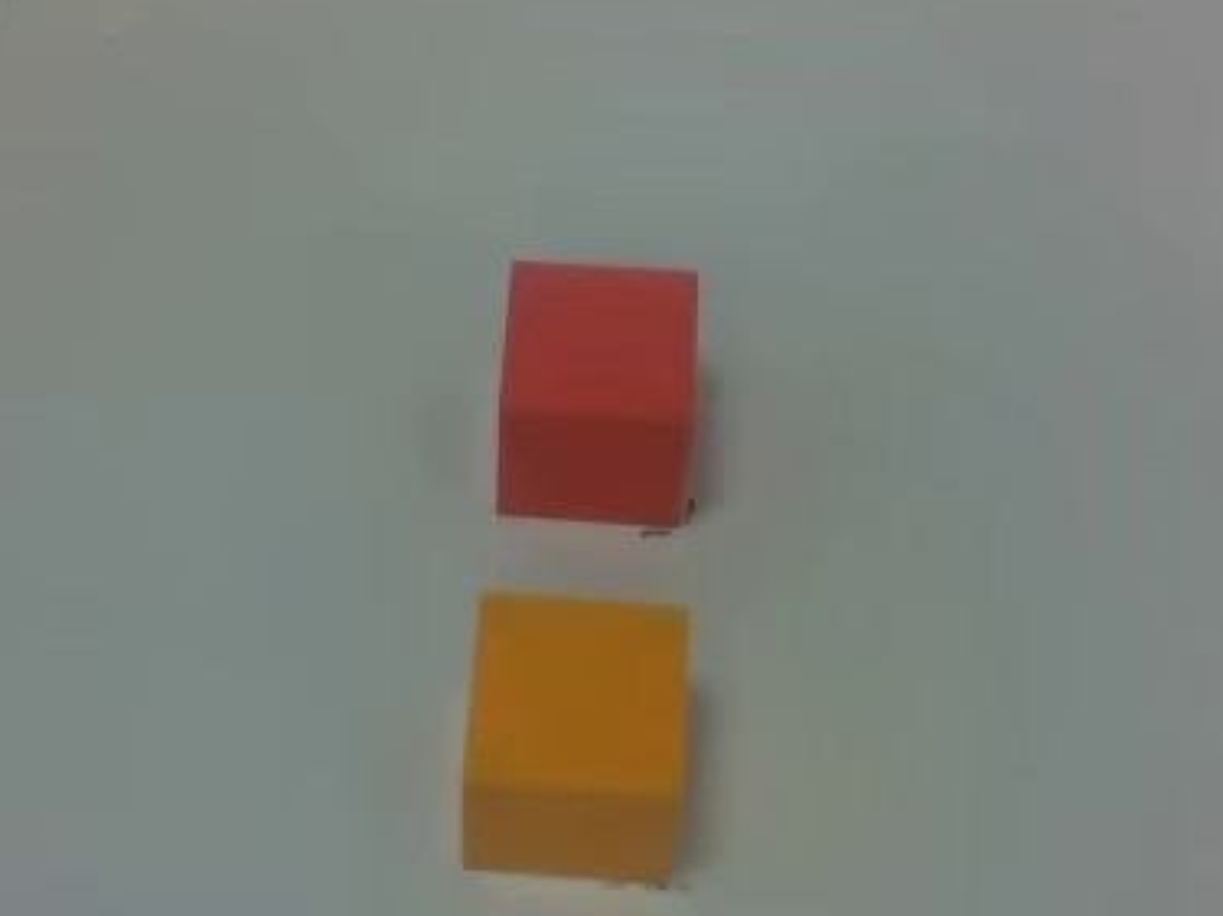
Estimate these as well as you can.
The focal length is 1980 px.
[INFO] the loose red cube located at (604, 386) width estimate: 1.6 inches
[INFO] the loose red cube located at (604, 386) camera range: 16.2 inches
